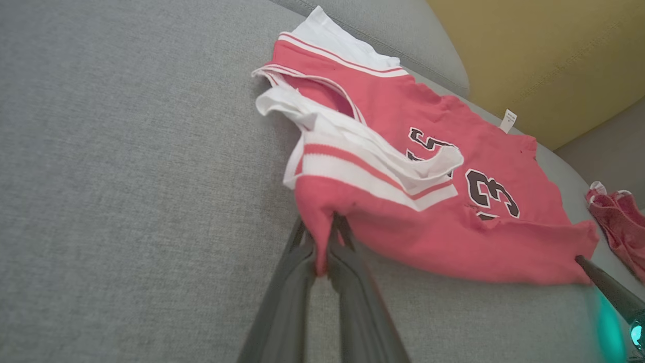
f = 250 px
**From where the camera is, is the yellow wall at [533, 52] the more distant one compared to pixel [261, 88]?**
Yep

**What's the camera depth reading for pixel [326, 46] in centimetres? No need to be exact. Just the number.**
28

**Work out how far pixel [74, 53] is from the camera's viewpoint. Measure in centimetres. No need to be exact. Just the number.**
15

